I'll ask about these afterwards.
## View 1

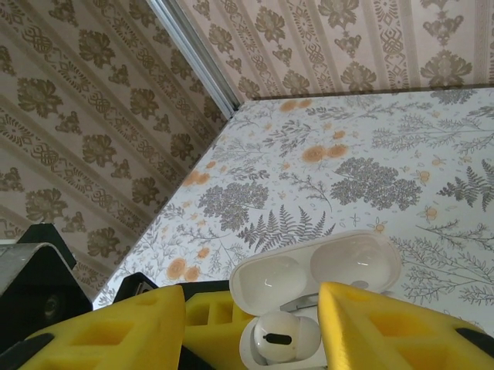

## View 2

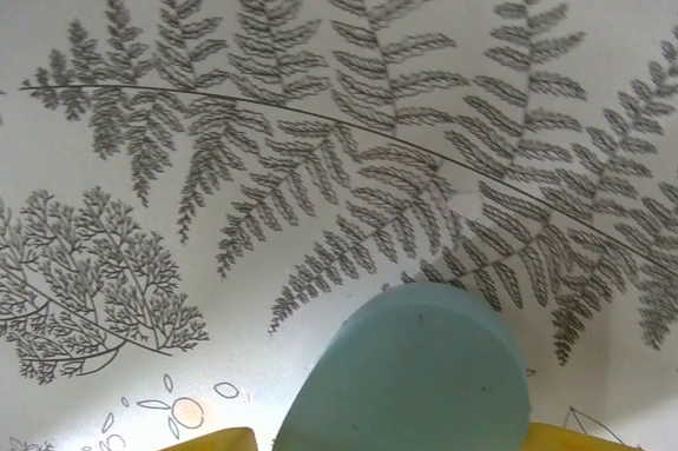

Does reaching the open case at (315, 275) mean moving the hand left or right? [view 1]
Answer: I'd say right.
